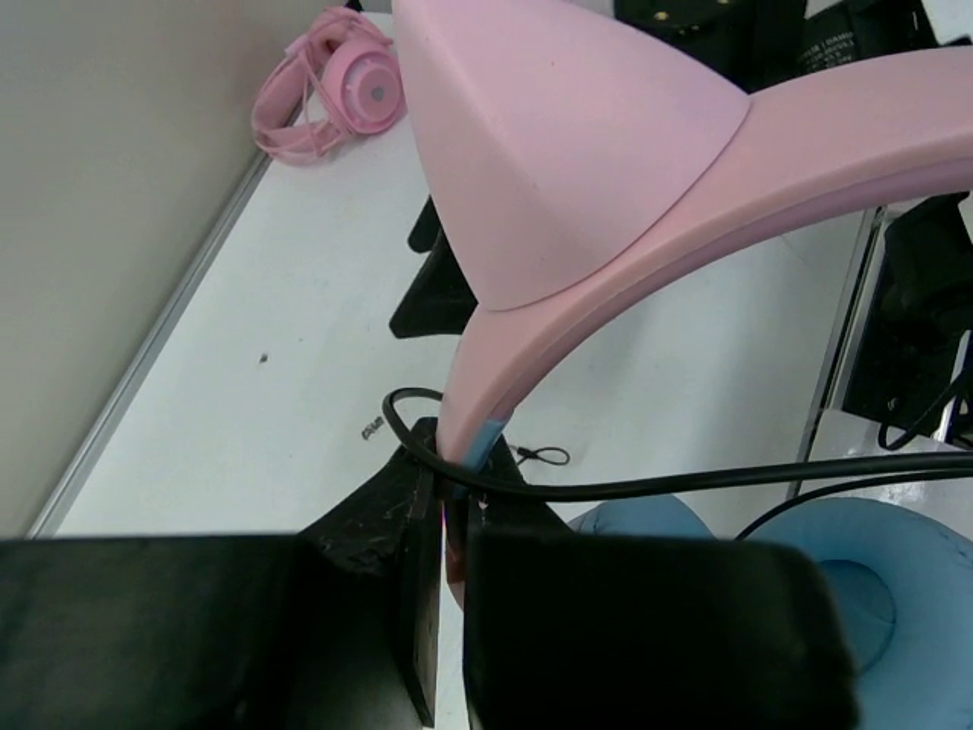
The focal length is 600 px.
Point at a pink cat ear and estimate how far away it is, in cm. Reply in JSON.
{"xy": [566, 128], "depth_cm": 8.3}
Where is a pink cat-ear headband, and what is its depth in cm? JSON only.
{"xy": [596, 166], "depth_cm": 8.3}
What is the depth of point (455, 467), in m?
0.106
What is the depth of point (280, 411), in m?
0.652
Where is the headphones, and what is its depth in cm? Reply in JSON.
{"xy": [342, 60], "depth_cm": 68.8}
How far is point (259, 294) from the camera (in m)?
0.718
